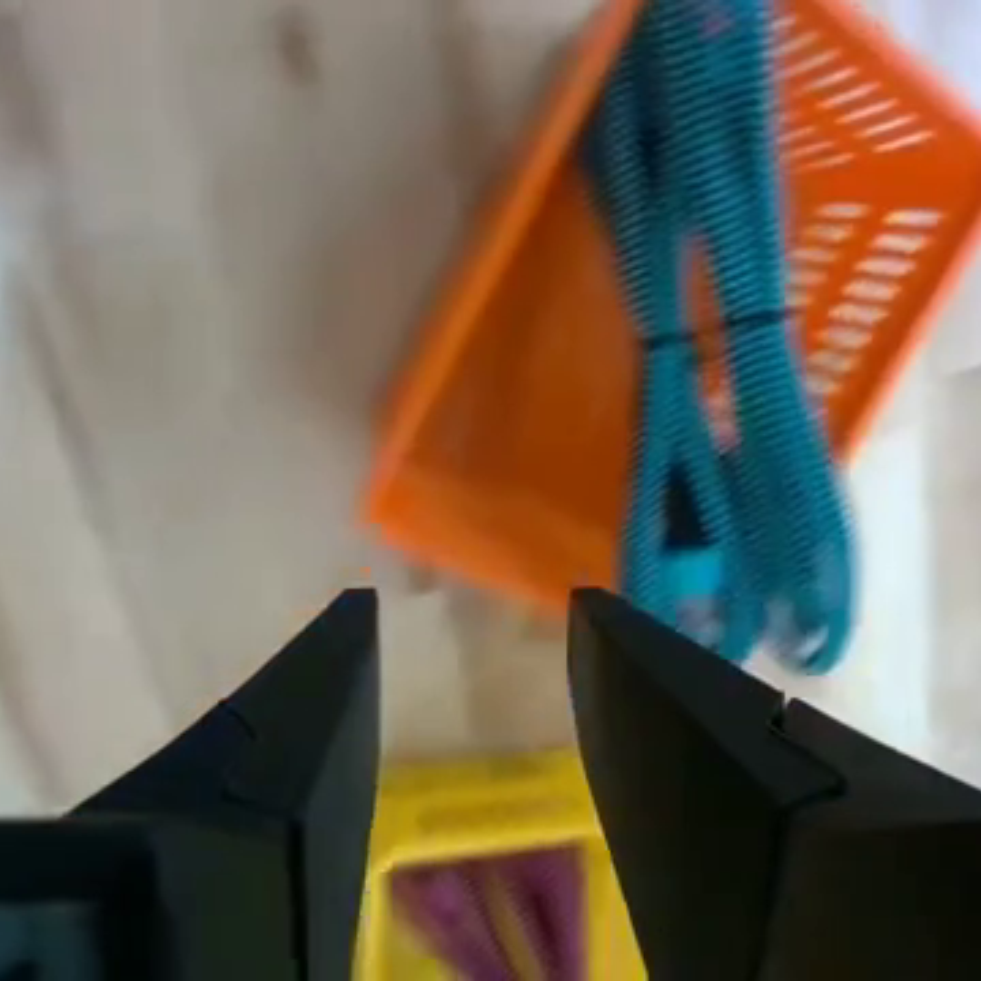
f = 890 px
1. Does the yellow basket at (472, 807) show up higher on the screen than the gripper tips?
no
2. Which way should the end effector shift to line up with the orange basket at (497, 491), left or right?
right
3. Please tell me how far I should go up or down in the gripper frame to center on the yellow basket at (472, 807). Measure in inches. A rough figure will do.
5 in down
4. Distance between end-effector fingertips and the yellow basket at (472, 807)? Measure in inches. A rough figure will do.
7 in
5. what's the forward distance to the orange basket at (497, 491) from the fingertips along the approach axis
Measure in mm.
153 mm
